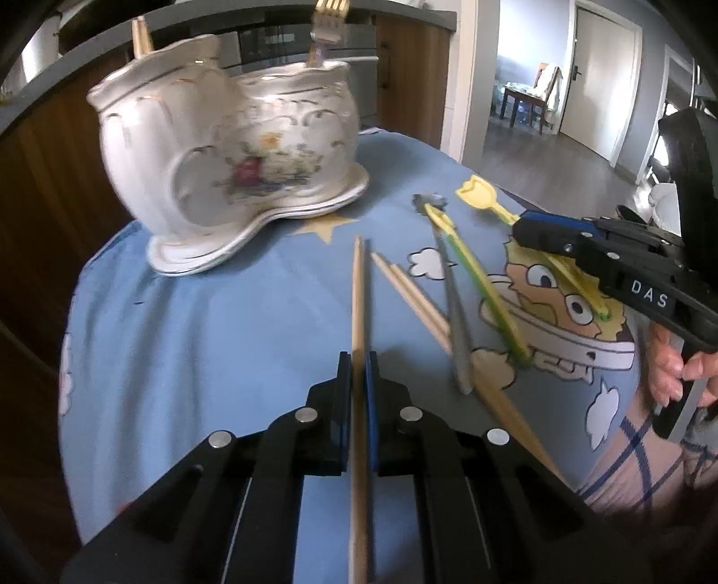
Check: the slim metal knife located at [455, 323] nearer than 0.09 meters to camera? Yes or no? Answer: No
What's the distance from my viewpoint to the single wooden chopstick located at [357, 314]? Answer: Around 0.151 meters
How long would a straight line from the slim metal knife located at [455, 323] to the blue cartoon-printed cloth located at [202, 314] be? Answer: Around 0.151 meters
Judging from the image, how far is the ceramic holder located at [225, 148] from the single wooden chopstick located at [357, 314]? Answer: Around 0.118 meters
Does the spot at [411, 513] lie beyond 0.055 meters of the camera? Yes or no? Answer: Yes
